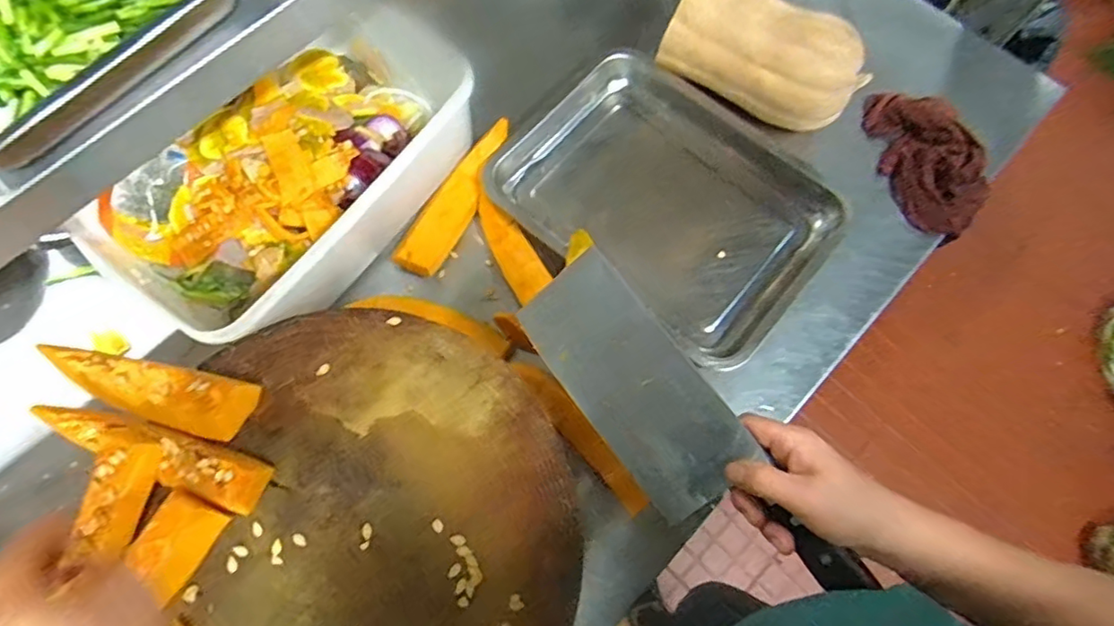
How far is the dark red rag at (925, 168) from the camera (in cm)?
67.2
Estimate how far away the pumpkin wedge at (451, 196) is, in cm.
66.1
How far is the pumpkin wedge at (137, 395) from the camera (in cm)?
48.9
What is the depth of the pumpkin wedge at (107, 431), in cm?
46.4
